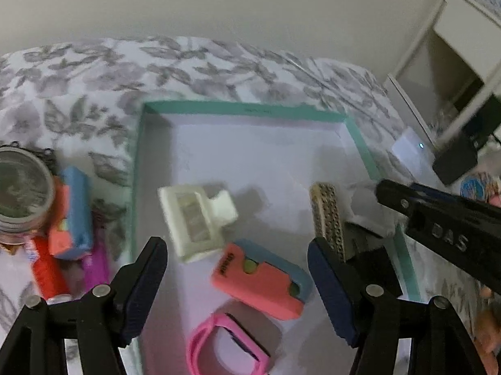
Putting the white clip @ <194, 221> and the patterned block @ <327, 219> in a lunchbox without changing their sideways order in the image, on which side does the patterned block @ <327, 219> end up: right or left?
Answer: right
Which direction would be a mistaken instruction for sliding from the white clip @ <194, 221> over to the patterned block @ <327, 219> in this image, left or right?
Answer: left
